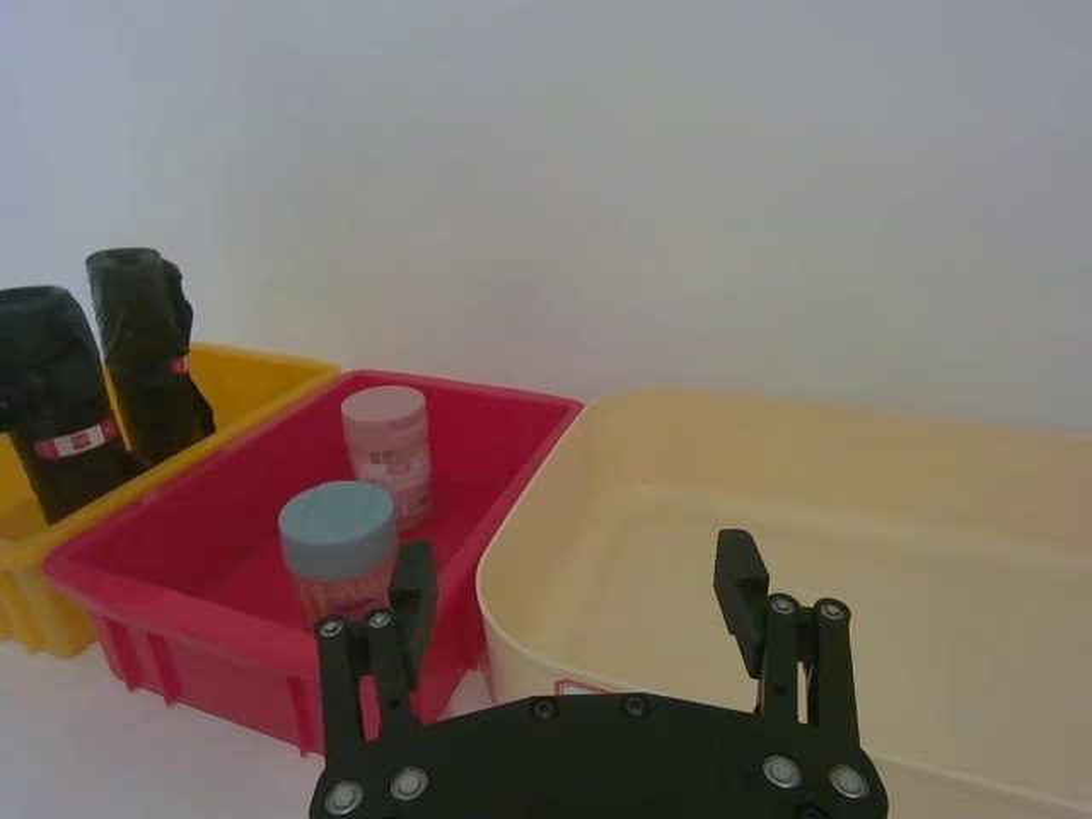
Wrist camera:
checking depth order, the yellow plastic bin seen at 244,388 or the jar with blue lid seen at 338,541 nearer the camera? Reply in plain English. The nearer one is the jar with blue lid.
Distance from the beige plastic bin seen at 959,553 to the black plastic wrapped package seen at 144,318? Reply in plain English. The distance is about 51.0 centimetres.
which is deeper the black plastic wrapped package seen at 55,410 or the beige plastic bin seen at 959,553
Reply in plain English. The beige plastic bin.
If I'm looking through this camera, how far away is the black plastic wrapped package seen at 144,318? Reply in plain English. Looks like 40.0 centimetres.
